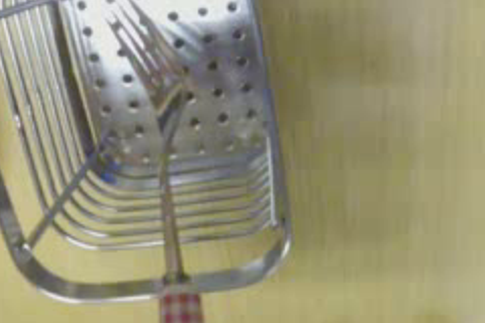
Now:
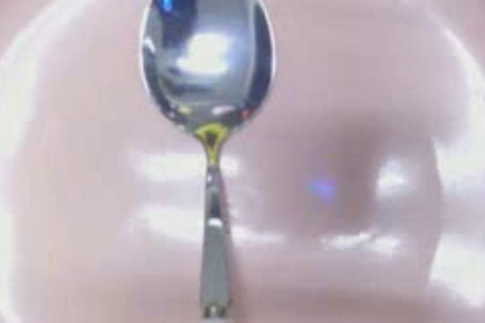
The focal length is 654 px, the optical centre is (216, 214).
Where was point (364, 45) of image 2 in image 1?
out of view
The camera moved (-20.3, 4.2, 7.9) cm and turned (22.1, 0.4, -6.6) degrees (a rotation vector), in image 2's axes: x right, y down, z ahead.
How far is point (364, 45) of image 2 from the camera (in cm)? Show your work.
Same point in image 1: out of view, so can't triangulate
Estimated depth: about 17.2 cm
